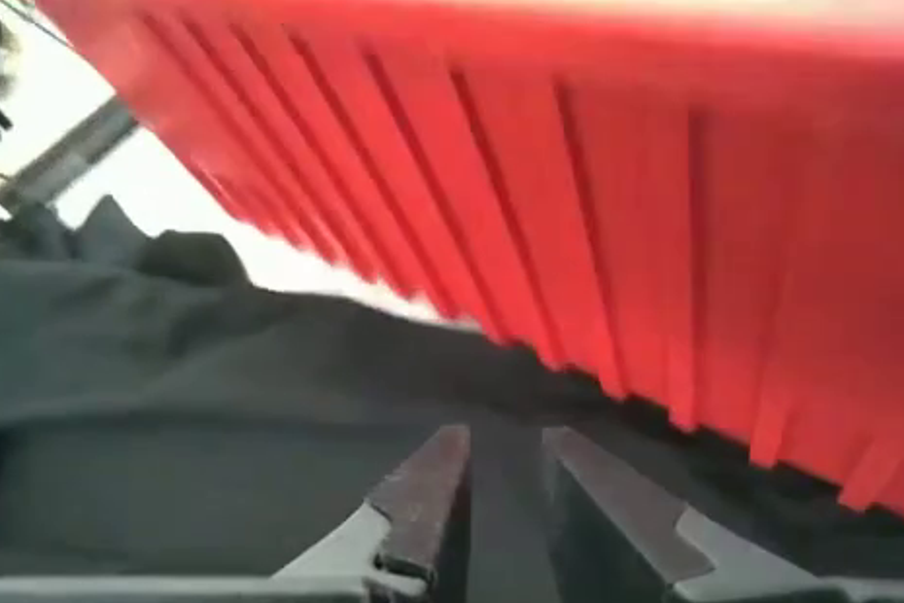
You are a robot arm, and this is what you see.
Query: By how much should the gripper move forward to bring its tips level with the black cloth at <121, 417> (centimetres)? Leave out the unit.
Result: 23.8
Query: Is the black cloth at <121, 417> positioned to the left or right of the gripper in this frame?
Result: left
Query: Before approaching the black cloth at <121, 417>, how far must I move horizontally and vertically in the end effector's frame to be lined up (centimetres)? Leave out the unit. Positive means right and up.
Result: -20.2, -11.5
